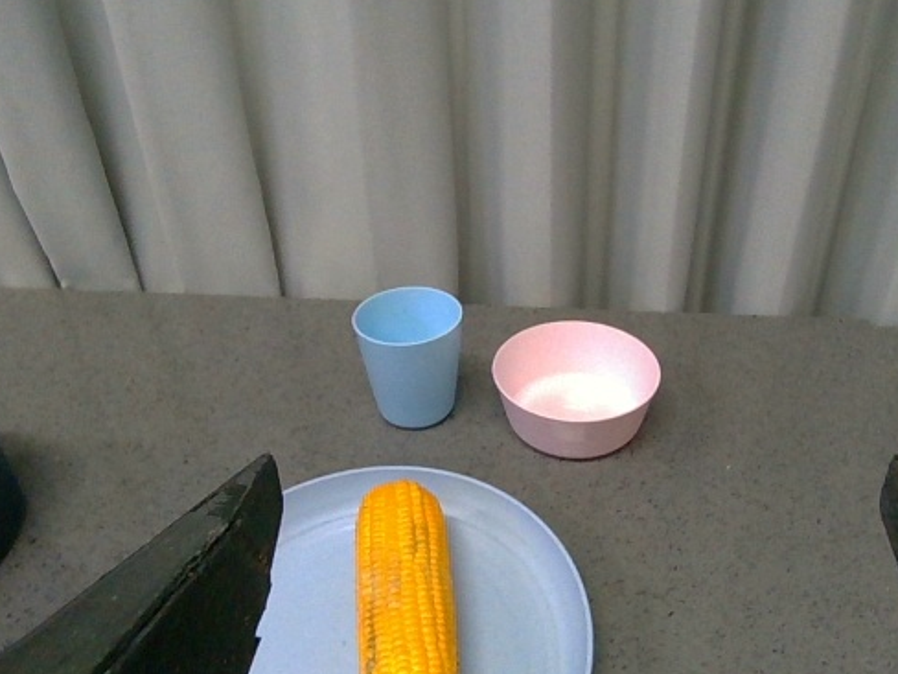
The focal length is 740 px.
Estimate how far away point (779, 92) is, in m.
0.59
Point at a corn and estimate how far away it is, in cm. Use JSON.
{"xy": [402, 540], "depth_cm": 37.5}
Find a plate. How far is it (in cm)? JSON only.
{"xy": [525, 617], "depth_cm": 38.8}
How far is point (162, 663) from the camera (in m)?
0.07
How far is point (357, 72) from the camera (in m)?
0.58
